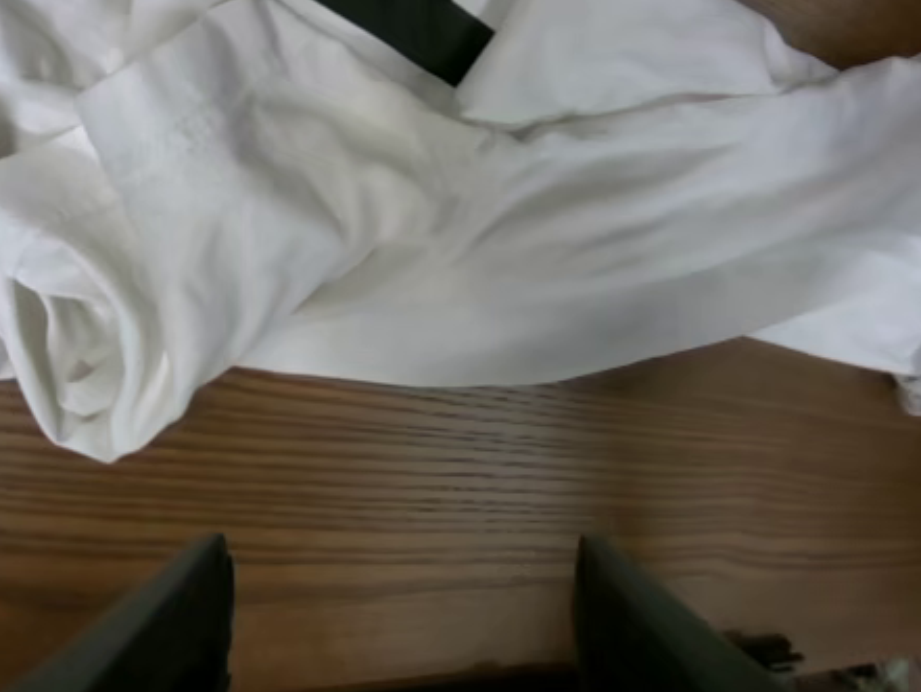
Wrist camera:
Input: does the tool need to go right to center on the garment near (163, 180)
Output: no
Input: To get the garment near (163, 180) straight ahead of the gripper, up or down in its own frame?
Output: up
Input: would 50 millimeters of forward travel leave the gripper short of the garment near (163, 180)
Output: yes
